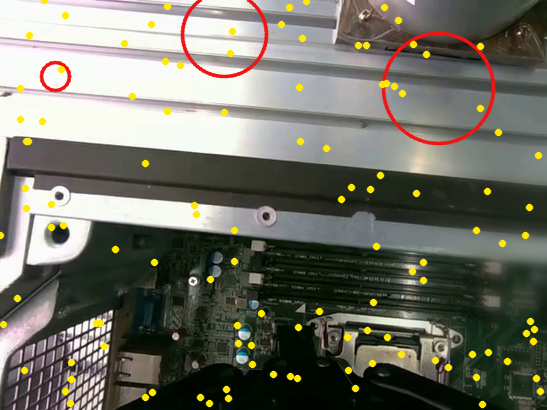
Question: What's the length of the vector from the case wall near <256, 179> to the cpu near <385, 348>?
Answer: 0.181 m

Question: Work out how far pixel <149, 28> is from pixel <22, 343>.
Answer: 0.246 m

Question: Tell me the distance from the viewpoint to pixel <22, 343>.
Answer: 0.094 m

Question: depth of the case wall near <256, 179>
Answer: 0.081 m

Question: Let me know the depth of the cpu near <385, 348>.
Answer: 0.214 m

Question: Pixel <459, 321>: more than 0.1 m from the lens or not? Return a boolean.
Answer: True

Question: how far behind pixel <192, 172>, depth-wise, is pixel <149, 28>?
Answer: 0.181 m

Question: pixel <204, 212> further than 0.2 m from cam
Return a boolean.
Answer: False

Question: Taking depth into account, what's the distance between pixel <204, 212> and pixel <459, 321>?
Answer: 0.213 m

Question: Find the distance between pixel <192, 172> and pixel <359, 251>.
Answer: 0.167 m

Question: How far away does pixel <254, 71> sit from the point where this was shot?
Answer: 0.261 m

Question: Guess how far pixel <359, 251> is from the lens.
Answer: 0.224 m

